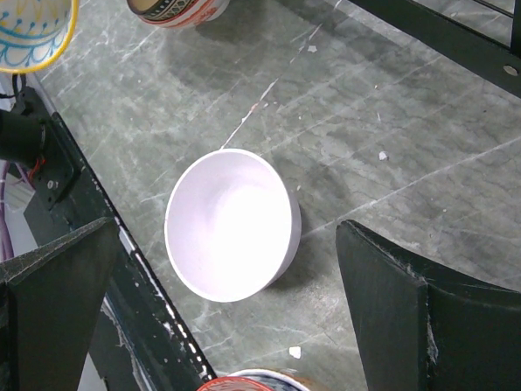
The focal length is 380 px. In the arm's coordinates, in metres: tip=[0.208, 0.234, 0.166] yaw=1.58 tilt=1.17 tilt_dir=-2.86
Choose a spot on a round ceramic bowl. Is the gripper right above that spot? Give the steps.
Round ceramic bowl: at (1, 14)
Where the gripper would land: (349, 244)
Error right in the image ≈ -0.167 m
Error up in the image ≈ 0.147 m
Image right, in the arm's axes = (cos(yaw), sin(yaw)) = (cos(1.58), sin(1.58)) = (-0.009, 1.000)
Image up, in the arm's axes = (-sin(yaw), cos(yaw)) = (-1.000, -0.009)
Move = error right × image right + error up × image up = -0.167 × (-0.009, 1.000) + 0.147 × (-1.000, -0.009) = (-0.145, -0.168) m
Goal = tip + move = (0.208, 0.234) + (-0.145, -0.168) = (0.063, 0.066) m
Length of the move = √((-0.145)² + (-0.168)²) = 0.222 m
Lined up (within 0.02 m)? 0.222 ≥ 0.02, so no
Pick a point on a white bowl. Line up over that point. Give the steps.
White bowl: at (232, 216)
Where the gripper would land: (349, 244)
Error right in the image ≈ -0.097 m
Error up in the image ≈ 0.027 m
Image right, in the arm's axes = (cos(yaw), sin(yaw)) = (cos(1.58), sin(1.58)) = (-0.009, 1.000)
Image up, in the arm's axes = (-sin(yaw), cos(yaw)) = (-1.000, -0.009)
Move = error right × image right + error up × image up = -0.097 × (-0.009, 1.000) + 0.027 × (-1.000, -0.009) = (-0.026, -0.097) m
Goal = tip + move = (0.208, 0.234) + (-0.026, -0.097) = (0.182, 0.137) m
Length of the move = √((-0.026)² + (-0.097)²) = 0.100 m
Lined up before moving (within 0.02 m)? 0.100 ≥ 0.02, so no
